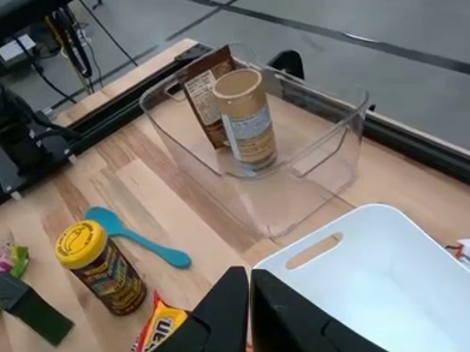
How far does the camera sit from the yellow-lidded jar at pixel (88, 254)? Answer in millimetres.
about 351 millimetres
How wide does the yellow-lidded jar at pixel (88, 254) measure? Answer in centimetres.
about 4.3 centimetres
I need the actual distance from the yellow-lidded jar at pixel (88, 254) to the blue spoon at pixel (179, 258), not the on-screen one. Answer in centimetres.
about 12.5 centimetres
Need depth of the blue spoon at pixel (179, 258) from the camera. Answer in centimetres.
about 45.1 centimetres
